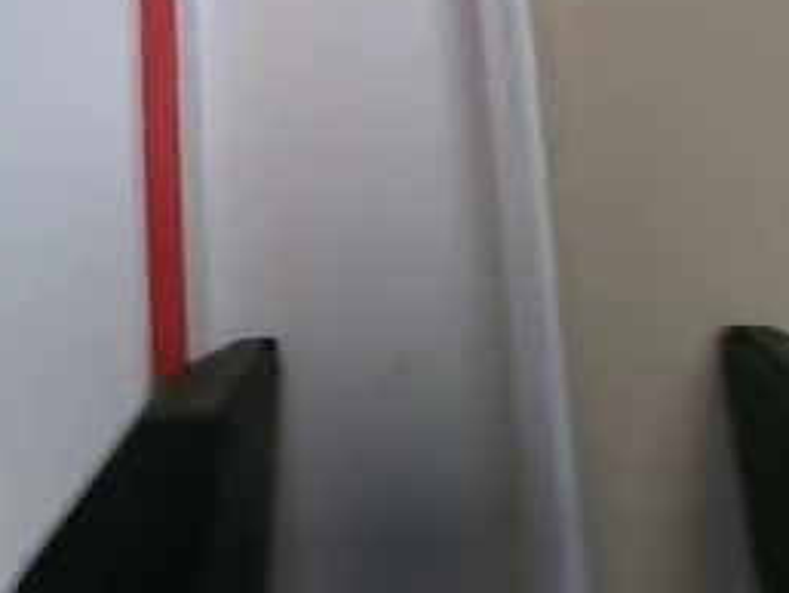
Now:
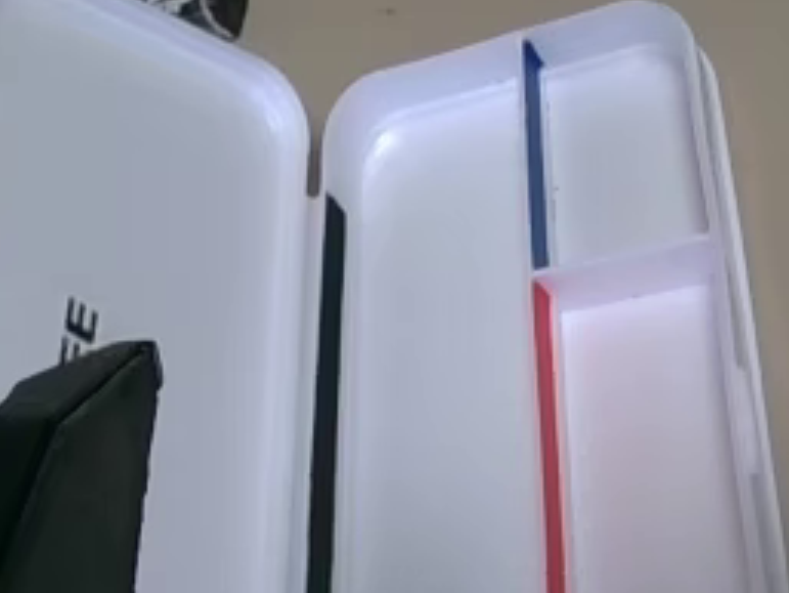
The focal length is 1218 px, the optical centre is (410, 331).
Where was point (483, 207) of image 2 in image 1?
out of view
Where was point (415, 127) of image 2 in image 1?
out of view
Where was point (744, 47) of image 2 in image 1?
out of view
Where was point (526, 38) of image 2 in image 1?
out of view
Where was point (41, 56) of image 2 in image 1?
out of view
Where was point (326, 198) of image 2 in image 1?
out of view
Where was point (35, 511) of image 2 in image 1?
on the gripper
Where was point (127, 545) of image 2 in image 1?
on the gripper
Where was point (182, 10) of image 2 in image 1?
out of view
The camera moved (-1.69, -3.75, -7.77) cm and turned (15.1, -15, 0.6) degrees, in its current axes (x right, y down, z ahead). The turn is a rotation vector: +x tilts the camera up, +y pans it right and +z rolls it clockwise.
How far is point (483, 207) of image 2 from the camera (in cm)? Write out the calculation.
Match in image 1: out of view, so can't triangulate
Depth by eye: about 25.9 cm
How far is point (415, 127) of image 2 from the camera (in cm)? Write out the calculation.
Match in image 1: out of view, so can't triangulate
Depth by eye: about 27.7 cm
